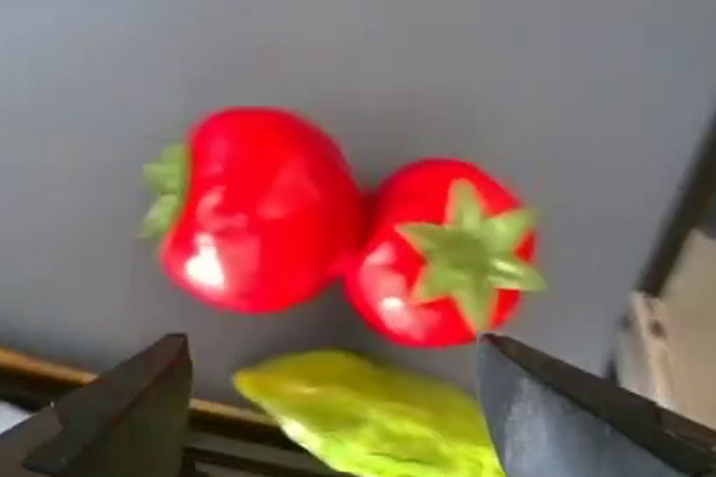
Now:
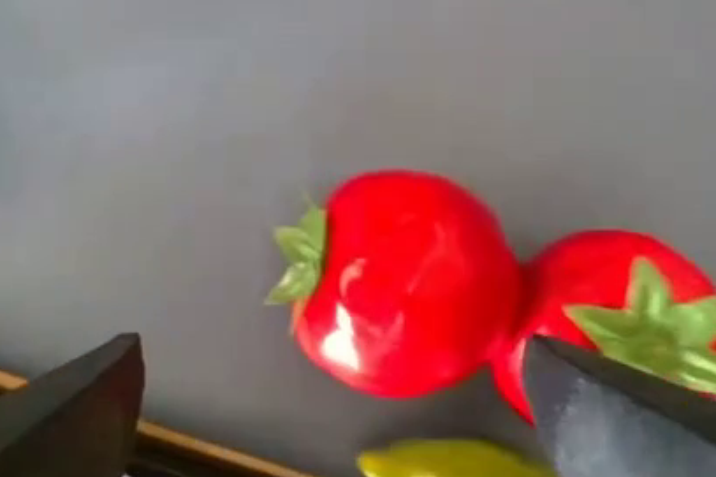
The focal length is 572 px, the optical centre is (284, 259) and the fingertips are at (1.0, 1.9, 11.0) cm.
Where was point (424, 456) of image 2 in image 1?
[292, 369]
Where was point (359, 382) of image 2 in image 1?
[223, 301]
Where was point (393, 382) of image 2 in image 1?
[254, 299]
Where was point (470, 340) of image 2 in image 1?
[322, 259]
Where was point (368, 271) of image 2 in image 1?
[227, 201]
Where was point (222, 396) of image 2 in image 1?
[100, 328]
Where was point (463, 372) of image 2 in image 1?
[317, 286]
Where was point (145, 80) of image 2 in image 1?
[2, 16]
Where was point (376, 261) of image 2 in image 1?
[233, 192]
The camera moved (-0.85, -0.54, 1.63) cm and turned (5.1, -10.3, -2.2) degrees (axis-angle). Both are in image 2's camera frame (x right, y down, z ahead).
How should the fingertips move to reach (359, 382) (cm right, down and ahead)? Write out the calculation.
Match in image 1: (223, 301)
Lens distortion: small
With the camera's turn undone = (223, 301) rotated by (-5.1, 10.3, 2.2) degrees = (324, 352)
Shift in x = 324 - 359 = -35 px
Pixels from centre = 324 - 284 = 40 px
Depth = (focal length * move right - pixels from centre * move ahead) / shift = (572 * (-0.85) - 40 * 1.63) / (-35) = (-486.2 - 65.2) / (-35) = -551.4 / (-35) = 15.8 cm
Right of the camera = (x - centre x) * depth / focal length = (359 - 284) * 15.8 / 572 = 2.1 cm
Down from the camera = (y - centre y) * depth / focal length = (382 - 259) * 15.8 / 572 = 3.4 cm
From the fingertips = (right, down, depth) - fingertips = (2.1, 3.4, 15.8) - (1.0, 1.9, 11.0) = (1.1, 1.5, 4.8) cm
Would the fingertips close on that exact spot? no
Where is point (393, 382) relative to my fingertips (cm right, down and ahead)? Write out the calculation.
Match in image 1: (254, 299)
Lens distortion: small
With the camera's turn undone = (254, 299) rotated by (-5.1, 10.3, 2.2) degrees = (355, 352)
Shift in x = 355 - 393 = -38 px
Pixels from centre = 355 - 284 = 71 px
Depth = (focal length * move right - pixels from centre * move ahead) / shift = (572 * (-0.85) - 71 * 1.63) / (-38) = (-486.2 - 115.73) / (-38) = -601.93 / (-38) = 15.8 cm
Right of the camera = (x - centre x) * depth / focal length = (393 - 284) * 15.8 / 572 = 3.0 cm
Down from the camera = (y - centre y) * depth / focal length = (382 - 259) * 15.8 / 572 = 3.4 cm
From the fingertips = (right, down, depth) - fingertips = (3.0, 3.4, 15.8) - (1.0, 1.9, 11.0) = (2.0, 1.5, 4.8) cm
Would the fingertips close on that exact spot? no
